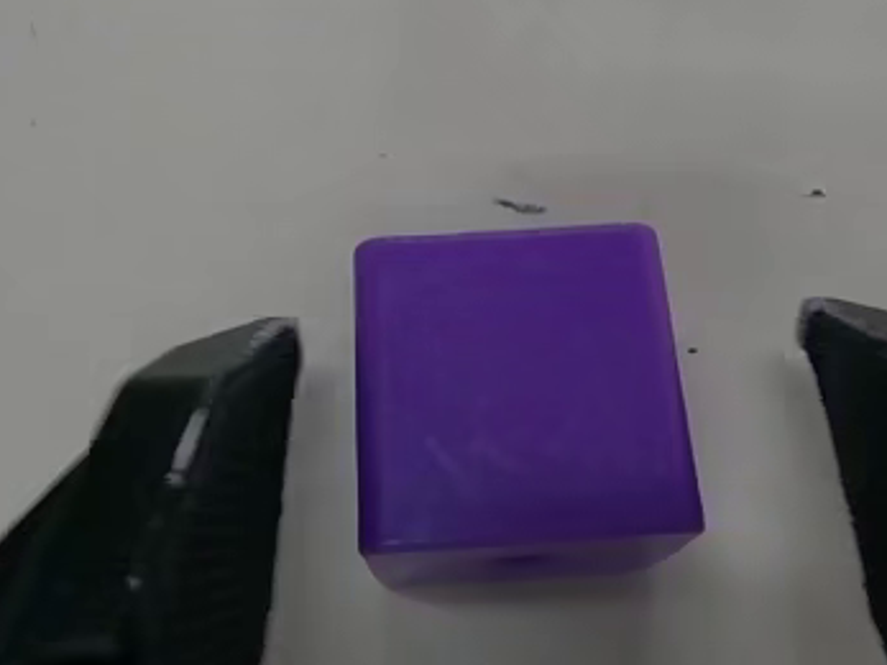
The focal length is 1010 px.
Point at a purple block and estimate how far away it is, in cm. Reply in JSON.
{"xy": [522, 392], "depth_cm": 8.8}
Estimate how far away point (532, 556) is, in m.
0.089
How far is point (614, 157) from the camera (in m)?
0.125
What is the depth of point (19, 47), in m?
0.134
